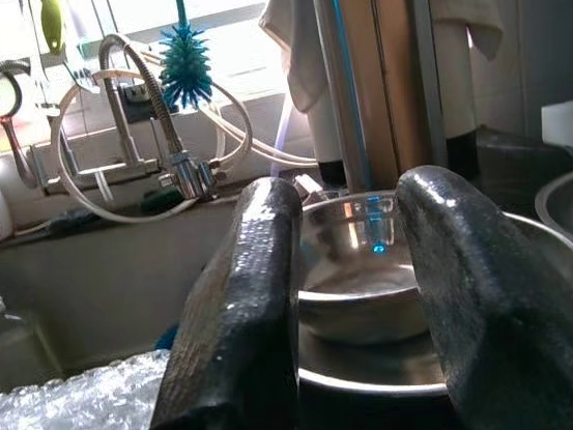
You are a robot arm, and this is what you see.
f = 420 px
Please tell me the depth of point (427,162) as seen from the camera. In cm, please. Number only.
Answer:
39.4
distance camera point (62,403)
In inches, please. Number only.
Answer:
7.9
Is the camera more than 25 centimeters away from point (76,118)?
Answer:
yes
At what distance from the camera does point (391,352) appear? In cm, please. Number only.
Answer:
20.5
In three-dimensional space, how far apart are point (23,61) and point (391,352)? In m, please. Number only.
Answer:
0.594
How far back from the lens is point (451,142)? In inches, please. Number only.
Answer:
18.9
